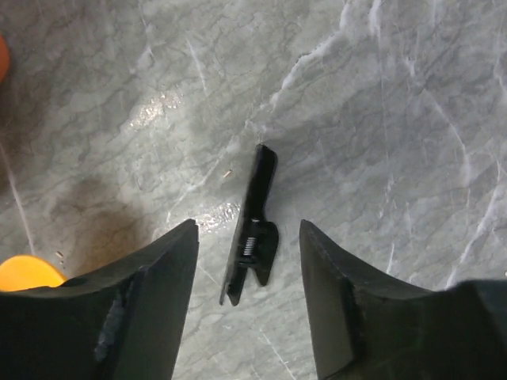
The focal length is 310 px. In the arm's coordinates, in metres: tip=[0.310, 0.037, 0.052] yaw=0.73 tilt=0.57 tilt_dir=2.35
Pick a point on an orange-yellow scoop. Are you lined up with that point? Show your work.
Orange-yellow scoop: at (24, 272)
Spot straight below the gripper: (253, 199)
Offset right in the picture ≈ -0.106 m
Offset up in the picture ≈ -0.021 m
Picture right, in the arm's axes = (cos(yaw), sin(yaw)) = (cos(0.73), sin(0.73)) = (0.745, 0.667)
Picture up, in the arm's axes = (-sin(yaw), cos(yaw)) = (-0.667, 0.745)
Move = offset right × picture right + offset up × picture up = -0.106 × (0.745, 0.667) + (-0.021) × (-0.667, 0.745) = (-0.065, -0.086) m
Target = tip + move = (0.310, 0.037) + (-0.065, -0.086) = (0.245, -0.049) m
Distance to move = √((-0.065)² + (-0.086)²) = 0.108 m
Lined up (within 0.02 m)? 0.108 ≥ 0.02, so no
